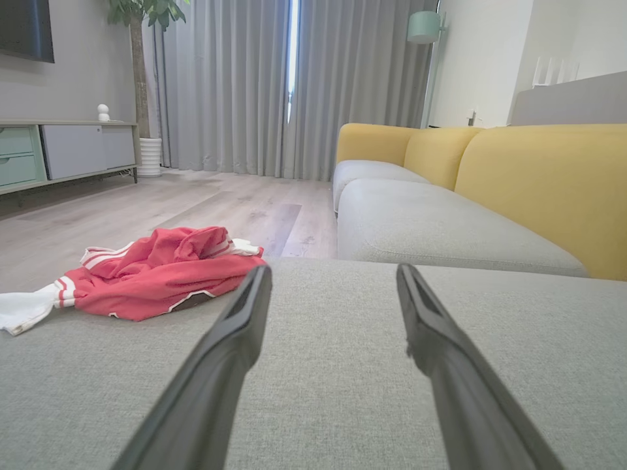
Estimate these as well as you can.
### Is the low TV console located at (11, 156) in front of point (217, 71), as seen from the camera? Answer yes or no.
yes

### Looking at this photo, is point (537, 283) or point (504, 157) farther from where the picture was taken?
point (504, 157)

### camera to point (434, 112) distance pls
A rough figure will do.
approximately 3.2 metres

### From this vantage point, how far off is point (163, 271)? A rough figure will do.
approximately 0.3 metres

